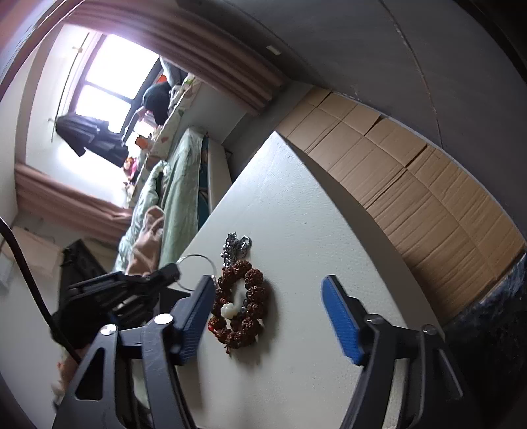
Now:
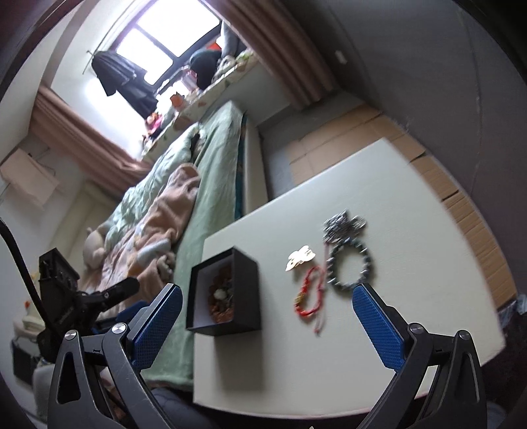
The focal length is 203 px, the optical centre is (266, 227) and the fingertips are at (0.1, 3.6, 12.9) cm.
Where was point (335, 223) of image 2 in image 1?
[227, 247]
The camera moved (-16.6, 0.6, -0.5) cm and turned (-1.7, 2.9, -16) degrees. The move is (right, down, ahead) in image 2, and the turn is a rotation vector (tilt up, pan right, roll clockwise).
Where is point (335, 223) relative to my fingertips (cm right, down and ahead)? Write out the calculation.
Match in image 1: (227, 247)
Lens distortion: small
Corrected for the turn = (227, 247) rotated by (1.7, -2.9, 16) degrees = (213, 228)
Parallax in x = 213 - 335 = -122 px
Pixels from centre = 213 - 266 = -53 px
Depth = (focal length · move right - pixels from centre · move ahead) / parallax = (203 · (-16.6) - (-53) · (-0.5)) / (-122) = (-3369.8 - 26.5) / (-122) = -3396.3 / (-122) = 27.8 cm
Right of the camera ≈ 9.8 cm
Down from the camera ≈ -0.5 cm
From the fingertips = (right, down, depth) - fingertips = (9.8, -0.5, 27.8) - (0.1, 3.6, 12.9) = (9.7, -4.1, 14.9) cm
Between the fingers? no
